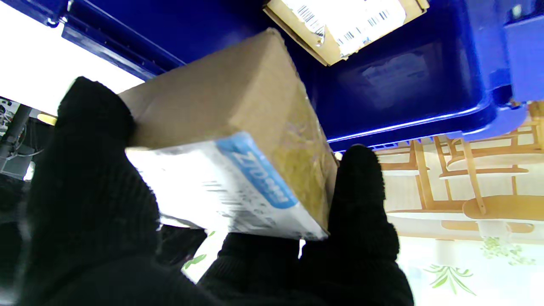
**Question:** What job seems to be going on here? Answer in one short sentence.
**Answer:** A cardboard box is being moved into or out of a blue plastic bin.

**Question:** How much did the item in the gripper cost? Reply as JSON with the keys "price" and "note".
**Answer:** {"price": null, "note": "The photo doesn't show what it cost, so I can't tell."}

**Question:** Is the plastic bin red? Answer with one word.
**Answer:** No

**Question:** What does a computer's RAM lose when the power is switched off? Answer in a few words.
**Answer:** The data stored in it

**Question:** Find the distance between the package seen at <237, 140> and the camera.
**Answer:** Around 6.1cm

